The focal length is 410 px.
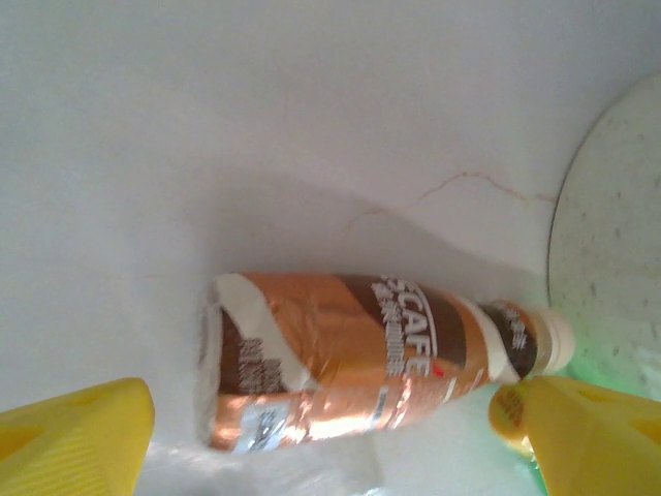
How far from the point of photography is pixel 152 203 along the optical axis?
0.530 feet

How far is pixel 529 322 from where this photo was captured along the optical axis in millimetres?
173

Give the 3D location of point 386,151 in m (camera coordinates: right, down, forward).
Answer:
(0.025, -0.044, 0.185)

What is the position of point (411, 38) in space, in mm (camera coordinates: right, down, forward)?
(37, -95, 184)

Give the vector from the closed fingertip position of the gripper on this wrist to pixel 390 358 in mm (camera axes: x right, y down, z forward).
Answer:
(18, 1, 36)

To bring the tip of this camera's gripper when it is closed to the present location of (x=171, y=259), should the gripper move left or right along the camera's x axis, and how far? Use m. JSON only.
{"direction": "left", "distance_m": 0.066}

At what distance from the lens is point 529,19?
0.199 m

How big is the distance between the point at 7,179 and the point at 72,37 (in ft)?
0.190

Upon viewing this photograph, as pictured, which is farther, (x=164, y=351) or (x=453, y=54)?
(x=453, y=54)

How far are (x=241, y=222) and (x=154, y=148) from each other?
1.76 inches

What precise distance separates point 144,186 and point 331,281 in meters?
0.084

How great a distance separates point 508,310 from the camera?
0.175 m

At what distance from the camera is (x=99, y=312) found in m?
0.159

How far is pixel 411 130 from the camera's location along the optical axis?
0.187 metres

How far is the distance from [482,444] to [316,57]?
207 millimetres

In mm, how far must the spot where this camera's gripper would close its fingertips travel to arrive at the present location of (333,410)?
33

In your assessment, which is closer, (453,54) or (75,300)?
(75,300)

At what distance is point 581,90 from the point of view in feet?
0.689

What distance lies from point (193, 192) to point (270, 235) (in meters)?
0.036

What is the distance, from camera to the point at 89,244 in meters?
0.157

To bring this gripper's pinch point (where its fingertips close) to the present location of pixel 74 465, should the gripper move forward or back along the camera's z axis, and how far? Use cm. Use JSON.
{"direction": "back", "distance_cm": 2.5}

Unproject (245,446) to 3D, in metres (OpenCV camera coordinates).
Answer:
(-0.025, 0.057, 0.116)

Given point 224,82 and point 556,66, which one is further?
point 556,66

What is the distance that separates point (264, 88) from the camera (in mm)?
169

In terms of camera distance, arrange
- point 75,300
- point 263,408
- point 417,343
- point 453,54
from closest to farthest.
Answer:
1. point 263,408
2. point 417,343
3. point 75,300
4. point 453,54

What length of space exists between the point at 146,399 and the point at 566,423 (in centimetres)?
8.9

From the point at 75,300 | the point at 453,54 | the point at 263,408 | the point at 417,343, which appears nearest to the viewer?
the point at 263,408
